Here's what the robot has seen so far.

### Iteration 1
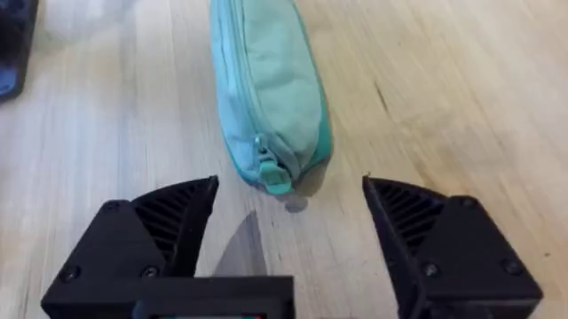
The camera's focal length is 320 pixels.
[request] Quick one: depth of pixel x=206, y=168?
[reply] 28.6 centimeters.
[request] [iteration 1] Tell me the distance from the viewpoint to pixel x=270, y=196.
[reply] 26.1 centimeters.
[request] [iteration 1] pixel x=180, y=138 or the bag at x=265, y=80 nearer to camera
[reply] The bag at x=265, y=80.

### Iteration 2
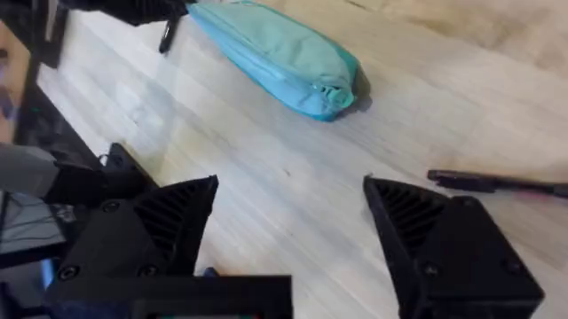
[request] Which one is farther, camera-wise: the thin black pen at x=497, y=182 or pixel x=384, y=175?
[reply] Pixel x=384, y=175.

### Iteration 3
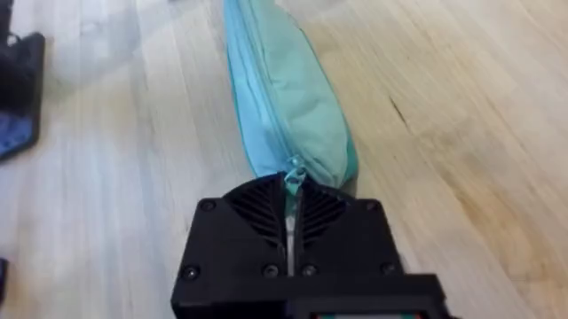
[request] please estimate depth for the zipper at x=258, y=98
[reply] 21.9 centimeters.
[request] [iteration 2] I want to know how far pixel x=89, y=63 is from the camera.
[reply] 71.1 centimeters.
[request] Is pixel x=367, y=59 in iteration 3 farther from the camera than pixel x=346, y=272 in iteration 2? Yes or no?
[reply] No.
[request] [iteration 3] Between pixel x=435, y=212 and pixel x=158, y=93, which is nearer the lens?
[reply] Pixel x=435, y=212.
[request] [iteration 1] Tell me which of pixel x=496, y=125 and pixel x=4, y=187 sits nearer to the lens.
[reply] Pixel x=496, y=125.
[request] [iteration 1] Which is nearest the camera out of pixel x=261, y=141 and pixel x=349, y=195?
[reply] Pixel x=261, y=141.
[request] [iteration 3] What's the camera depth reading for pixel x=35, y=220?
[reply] 33.8 centimeters.
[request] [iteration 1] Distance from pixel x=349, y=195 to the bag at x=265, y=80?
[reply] 10.7 centimeters.
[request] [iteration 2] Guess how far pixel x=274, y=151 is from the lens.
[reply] 42.4 centimeters.
